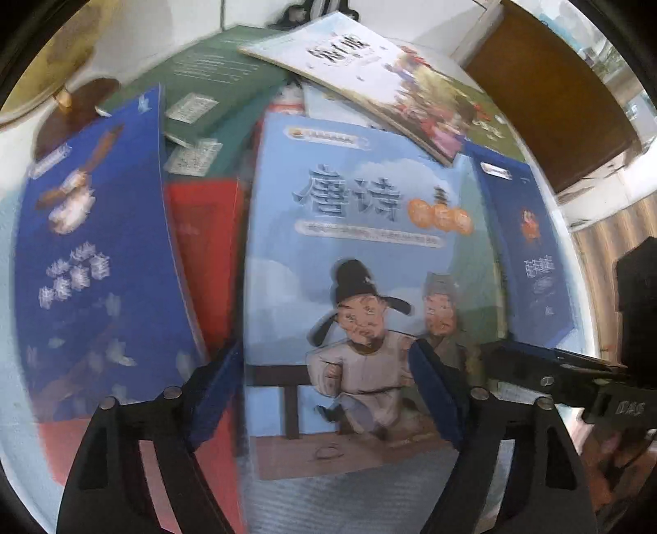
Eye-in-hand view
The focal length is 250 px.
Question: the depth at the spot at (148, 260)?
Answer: 11.6 cm.

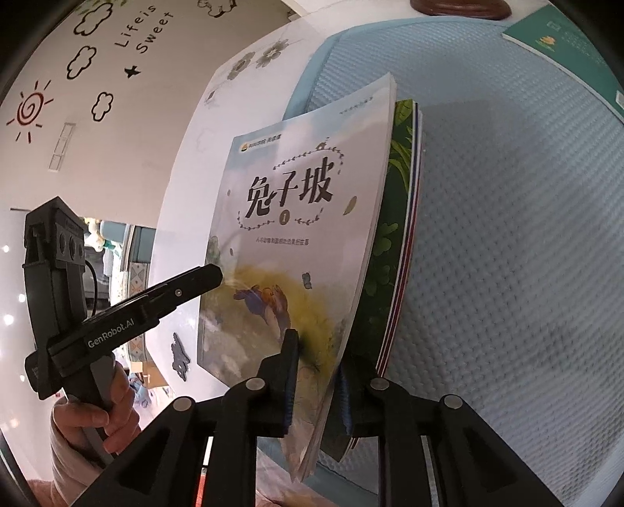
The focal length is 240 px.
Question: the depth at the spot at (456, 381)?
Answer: 11.0 cm.

